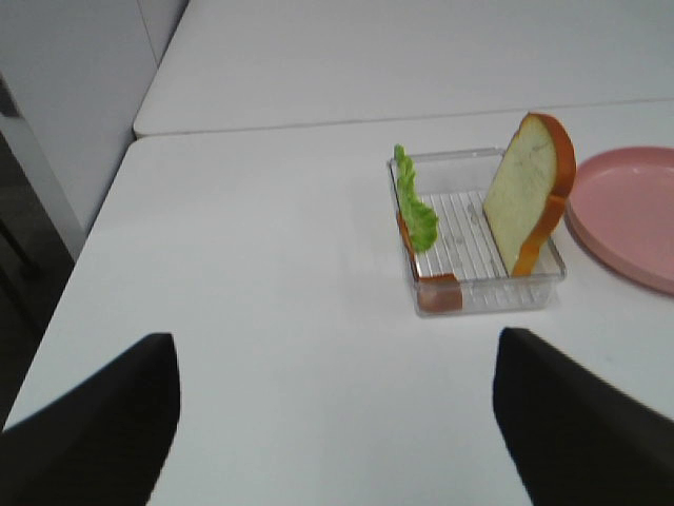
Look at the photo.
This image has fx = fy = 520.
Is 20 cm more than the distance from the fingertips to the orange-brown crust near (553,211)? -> No.
